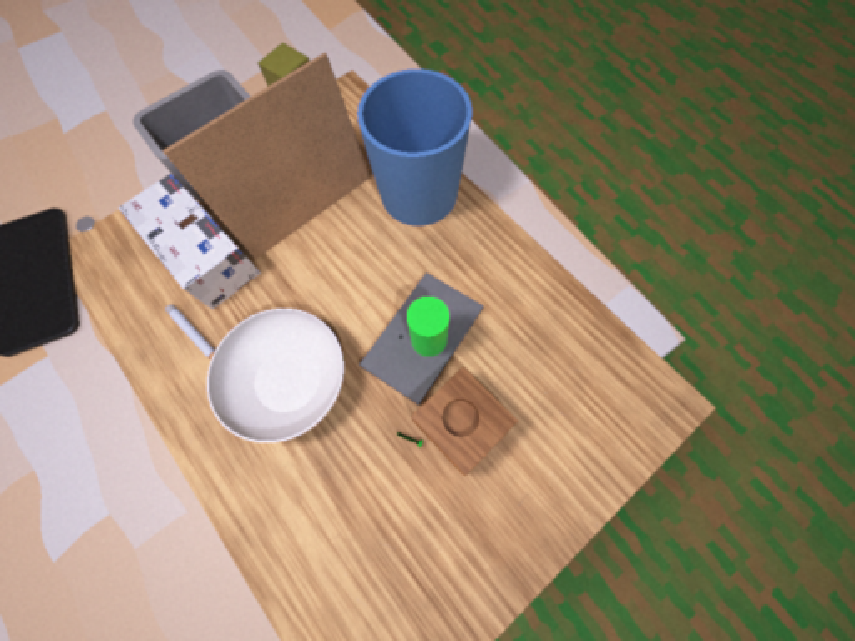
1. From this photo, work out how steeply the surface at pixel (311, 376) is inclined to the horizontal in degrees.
1
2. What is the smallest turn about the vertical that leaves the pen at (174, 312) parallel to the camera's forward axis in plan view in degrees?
44
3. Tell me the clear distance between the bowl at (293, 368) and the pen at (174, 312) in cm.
1.9
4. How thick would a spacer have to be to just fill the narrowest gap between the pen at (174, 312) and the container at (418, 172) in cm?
22.6
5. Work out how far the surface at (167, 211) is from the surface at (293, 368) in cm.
19.6
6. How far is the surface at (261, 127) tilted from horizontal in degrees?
77
